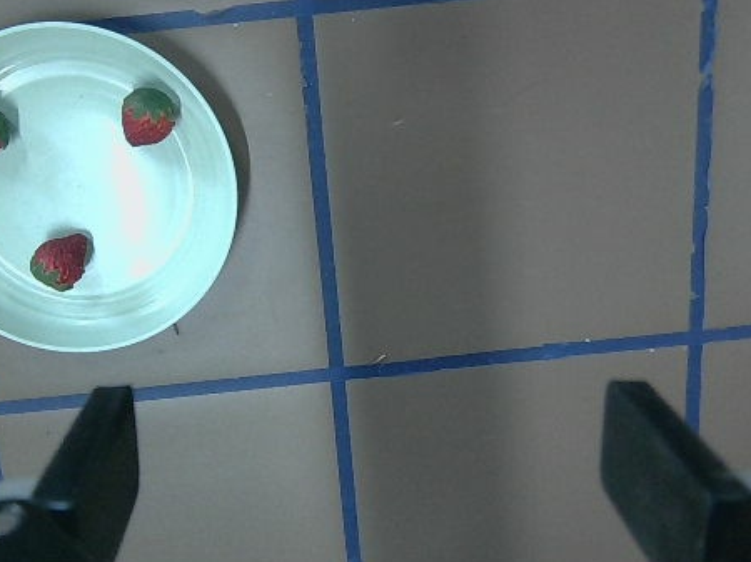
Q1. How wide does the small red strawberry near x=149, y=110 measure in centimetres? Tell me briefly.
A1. That'd be about 3.1 cm.

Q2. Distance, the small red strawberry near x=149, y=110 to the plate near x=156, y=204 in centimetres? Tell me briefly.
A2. roughly 6.6 cm

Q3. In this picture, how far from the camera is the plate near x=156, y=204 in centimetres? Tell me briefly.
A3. About 47.8 cm from the camera.

